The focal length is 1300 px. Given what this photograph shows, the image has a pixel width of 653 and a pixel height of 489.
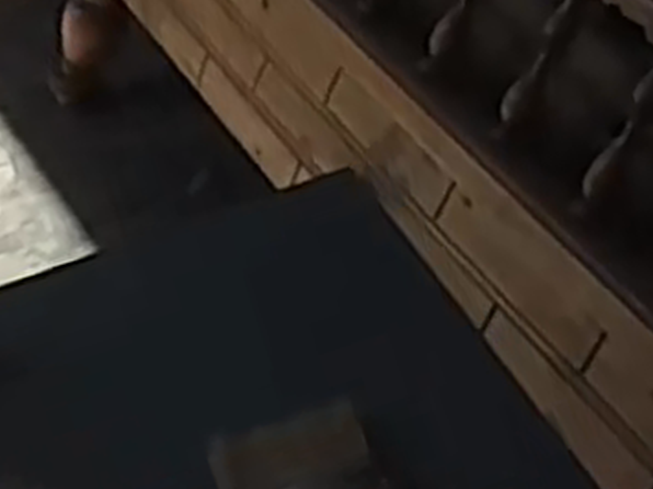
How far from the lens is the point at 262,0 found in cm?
126.6

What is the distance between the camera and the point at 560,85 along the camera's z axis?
1.044 meters

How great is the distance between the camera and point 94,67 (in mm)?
1597

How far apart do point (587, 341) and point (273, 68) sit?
473 millimetres

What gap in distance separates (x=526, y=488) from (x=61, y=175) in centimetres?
109.1

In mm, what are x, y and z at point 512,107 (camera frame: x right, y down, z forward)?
(151, -110, 1041)

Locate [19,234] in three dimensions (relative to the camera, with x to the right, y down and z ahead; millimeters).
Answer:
(-342, -10, 1496)

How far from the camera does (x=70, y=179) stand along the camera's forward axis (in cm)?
153.2

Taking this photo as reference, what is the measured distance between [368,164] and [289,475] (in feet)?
1.959

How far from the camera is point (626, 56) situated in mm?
1005

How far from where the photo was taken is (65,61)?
1.619 meters

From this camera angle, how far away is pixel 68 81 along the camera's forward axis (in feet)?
5.300

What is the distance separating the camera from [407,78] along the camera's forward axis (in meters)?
1.096

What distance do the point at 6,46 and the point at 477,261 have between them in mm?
931

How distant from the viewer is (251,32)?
1287 mm

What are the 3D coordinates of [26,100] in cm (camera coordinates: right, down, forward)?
(-36.7, -17.7, 165.0)
